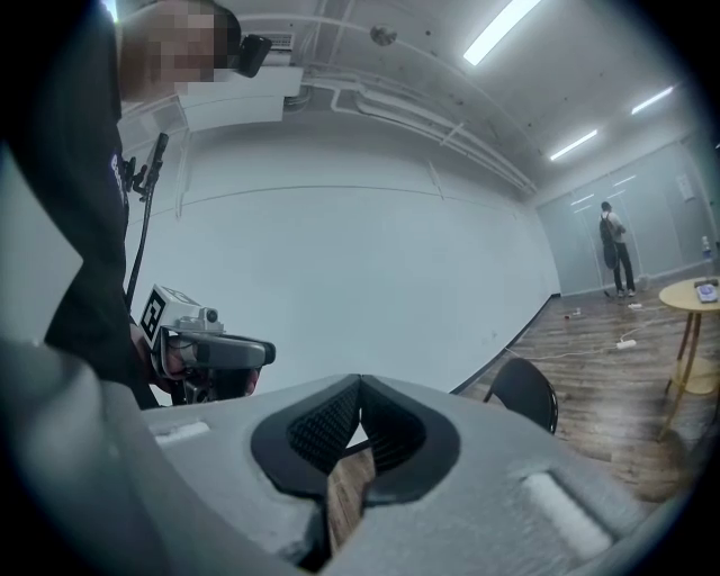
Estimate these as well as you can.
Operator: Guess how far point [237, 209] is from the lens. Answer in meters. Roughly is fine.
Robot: ~1.01 meters
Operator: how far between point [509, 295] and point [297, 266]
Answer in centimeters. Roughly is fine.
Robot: ~263 centimeters
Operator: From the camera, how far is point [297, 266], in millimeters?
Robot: ~1096 millimeters
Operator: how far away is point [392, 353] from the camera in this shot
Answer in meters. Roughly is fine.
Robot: ~1.21 meters
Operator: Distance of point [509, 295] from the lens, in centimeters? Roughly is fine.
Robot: ~193 centimeters
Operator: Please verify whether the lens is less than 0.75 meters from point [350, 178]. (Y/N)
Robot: N
